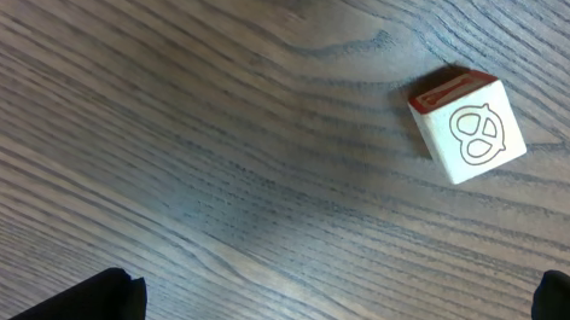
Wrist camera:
Query: i need the depth for the white cube @ (464, 115)
Report lengths in cm. A rough figure will do. Number only.
Result: 14
Query: How far must the end effector travel sideways and vertically to aim directly at the white cube @ (464, 115)? Report lengths in cm. A rough figure will do.
Result: right: 5, up: 2
